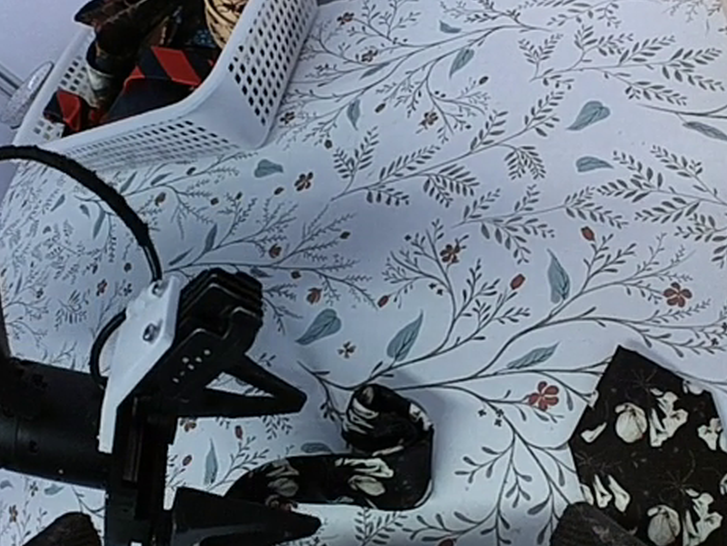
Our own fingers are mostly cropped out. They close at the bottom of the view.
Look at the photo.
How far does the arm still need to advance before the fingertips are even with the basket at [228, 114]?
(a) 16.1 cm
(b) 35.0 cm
(b)

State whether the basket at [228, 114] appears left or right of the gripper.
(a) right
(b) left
(b)

